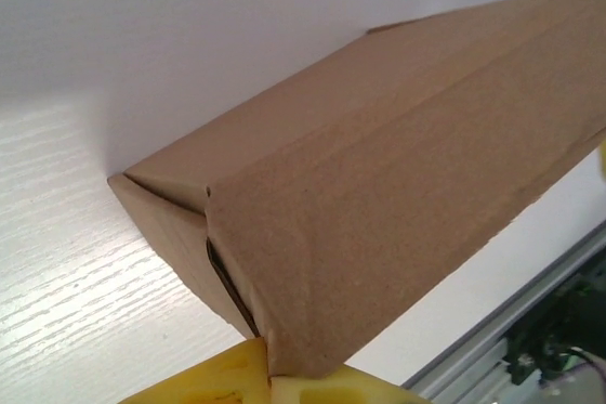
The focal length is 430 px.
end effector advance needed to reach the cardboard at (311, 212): 0.7 cm
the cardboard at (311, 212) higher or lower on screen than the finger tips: higher
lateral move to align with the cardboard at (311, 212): right 0.9 cm
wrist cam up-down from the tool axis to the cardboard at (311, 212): up 3.4 cm
